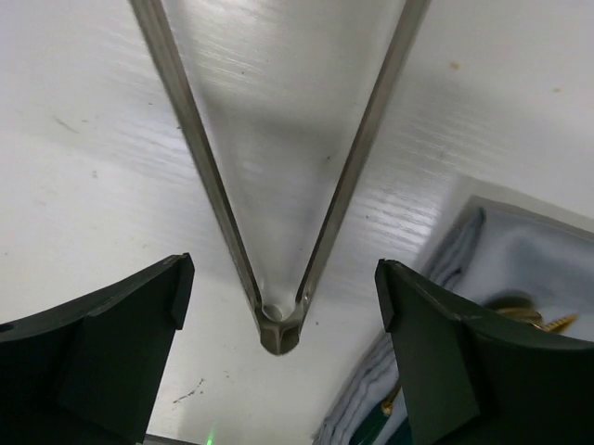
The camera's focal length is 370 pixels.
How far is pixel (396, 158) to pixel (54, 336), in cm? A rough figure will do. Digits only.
14
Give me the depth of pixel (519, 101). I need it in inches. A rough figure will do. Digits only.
6
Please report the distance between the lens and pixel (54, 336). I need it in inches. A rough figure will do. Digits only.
3
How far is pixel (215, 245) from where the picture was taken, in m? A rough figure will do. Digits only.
0.19
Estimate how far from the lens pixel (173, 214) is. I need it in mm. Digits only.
181
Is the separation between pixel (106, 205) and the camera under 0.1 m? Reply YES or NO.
NO
